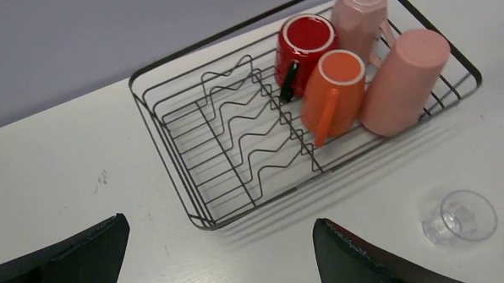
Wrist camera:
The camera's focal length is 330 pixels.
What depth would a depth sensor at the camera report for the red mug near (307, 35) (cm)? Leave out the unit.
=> 45.9
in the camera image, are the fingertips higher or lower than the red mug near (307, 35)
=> Lower.
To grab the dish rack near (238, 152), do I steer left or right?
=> right
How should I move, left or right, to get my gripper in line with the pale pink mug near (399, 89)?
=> right
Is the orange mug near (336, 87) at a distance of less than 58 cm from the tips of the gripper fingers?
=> Yes.
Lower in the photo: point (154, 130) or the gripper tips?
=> The gripper tips.
